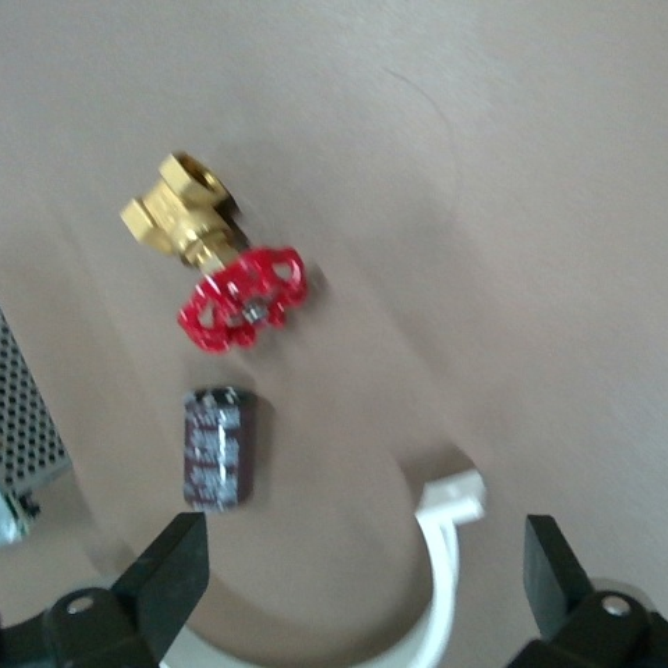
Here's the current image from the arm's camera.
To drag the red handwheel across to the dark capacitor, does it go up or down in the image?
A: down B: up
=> A
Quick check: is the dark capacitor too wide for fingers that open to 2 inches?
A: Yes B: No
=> B
